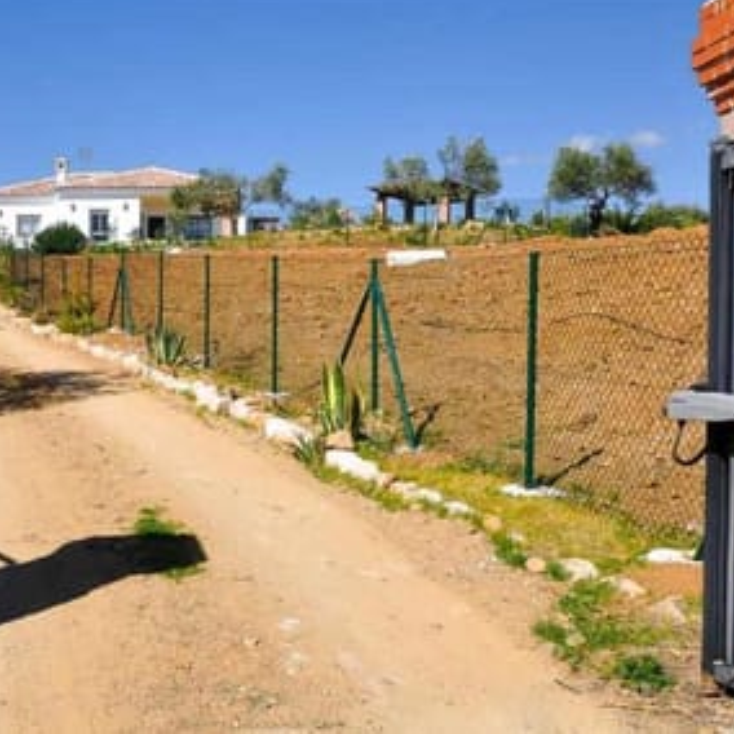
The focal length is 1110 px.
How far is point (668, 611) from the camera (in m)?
5.71
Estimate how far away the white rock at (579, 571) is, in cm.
650.0
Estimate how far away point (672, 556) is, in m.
6.53
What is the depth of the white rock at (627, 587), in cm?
607.6
